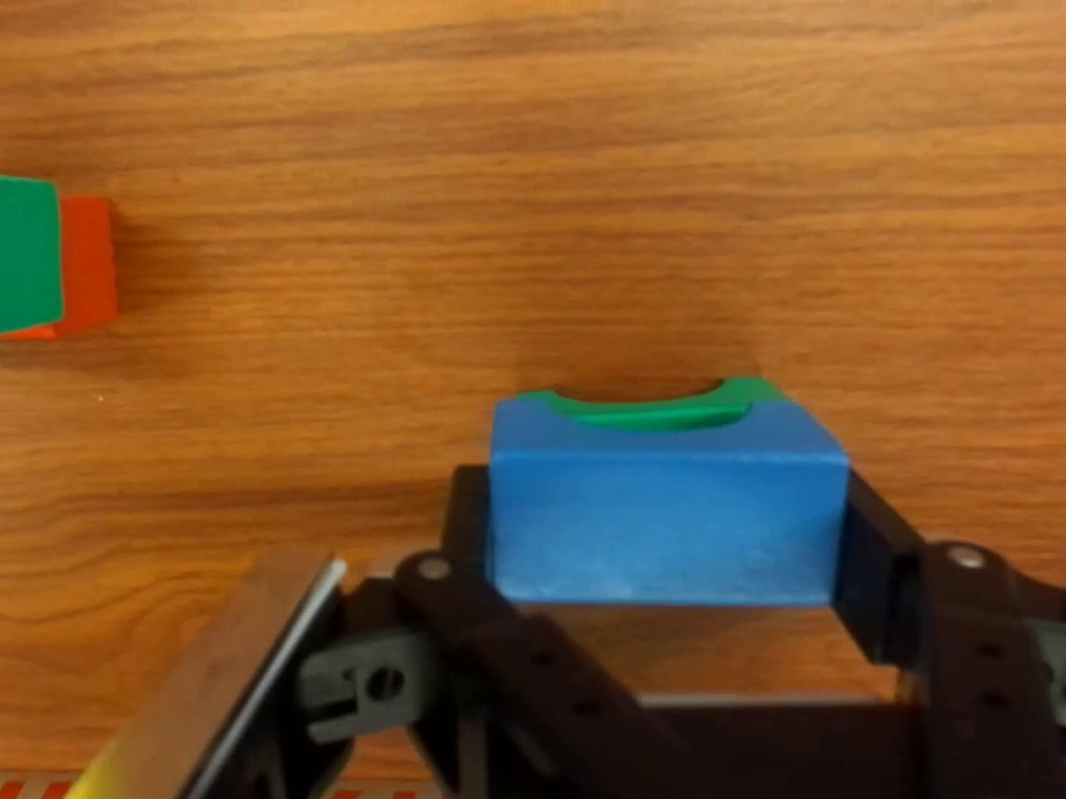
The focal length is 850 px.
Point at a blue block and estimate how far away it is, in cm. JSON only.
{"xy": [663, 526], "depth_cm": 15.0}
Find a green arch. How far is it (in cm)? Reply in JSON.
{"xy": [749, 392], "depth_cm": 18.9}
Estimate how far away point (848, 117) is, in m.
0.197
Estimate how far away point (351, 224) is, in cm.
21.2
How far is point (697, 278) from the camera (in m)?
0.210
